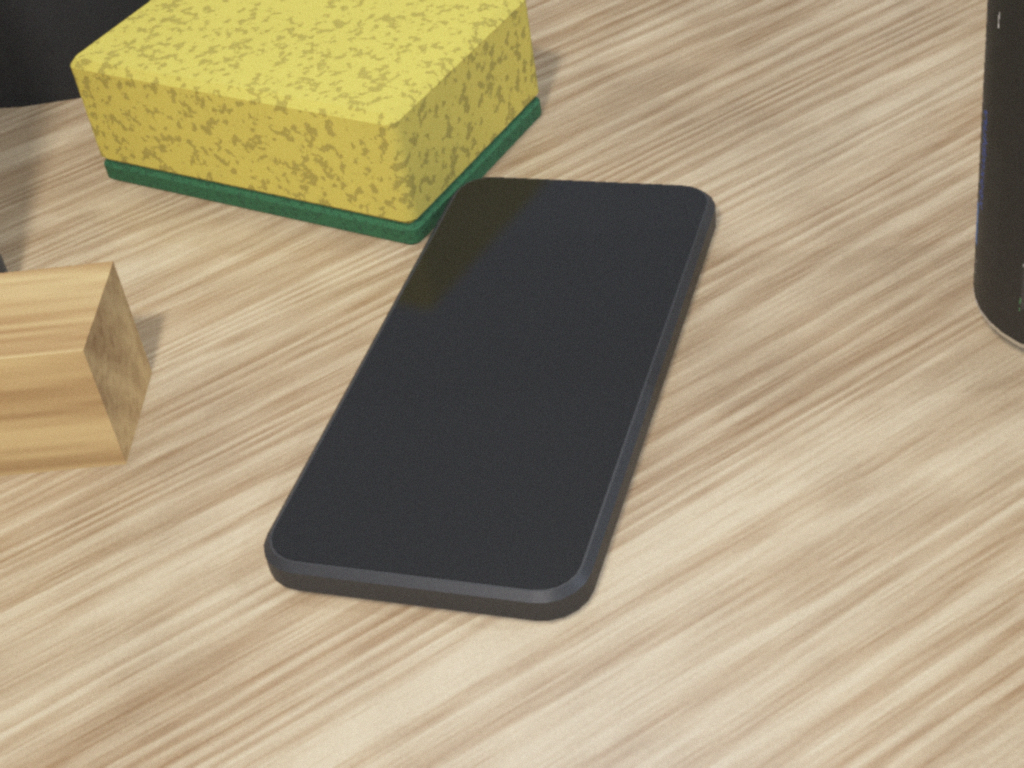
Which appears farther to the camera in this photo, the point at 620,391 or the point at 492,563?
the point at 620,391

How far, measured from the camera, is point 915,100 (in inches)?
17.54

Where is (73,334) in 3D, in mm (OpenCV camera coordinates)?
(-94, -11, 357)

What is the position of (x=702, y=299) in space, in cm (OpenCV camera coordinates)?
(4.5, -2.0, 39.1)

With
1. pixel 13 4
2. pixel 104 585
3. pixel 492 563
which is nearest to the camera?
pixel 492 563

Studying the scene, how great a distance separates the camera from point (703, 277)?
39.8 centimetres

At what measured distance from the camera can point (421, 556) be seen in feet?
1.070

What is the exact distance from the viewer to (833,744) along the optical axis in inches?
11.36

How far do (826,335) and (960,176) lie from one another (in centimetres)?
7.1

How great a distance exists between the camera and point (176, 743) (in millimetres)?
309

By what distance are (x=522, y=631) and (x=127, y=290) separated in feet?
0.538

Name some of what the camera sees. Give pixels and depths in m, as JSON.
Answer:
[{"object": "phone", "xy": [501, 402], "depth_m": 0.359}]

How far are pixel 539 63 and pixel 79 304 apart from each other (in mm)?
178

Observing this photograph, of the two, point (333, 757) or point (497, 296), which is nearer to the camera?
point (333, 757)

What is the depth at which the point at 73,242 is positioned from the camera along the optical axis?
0.448 meters

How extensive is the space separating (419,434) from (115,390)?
7.1cm

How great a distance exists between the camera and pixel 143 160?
1.498ft

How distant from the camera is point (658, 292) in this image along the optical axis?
0.382 metres
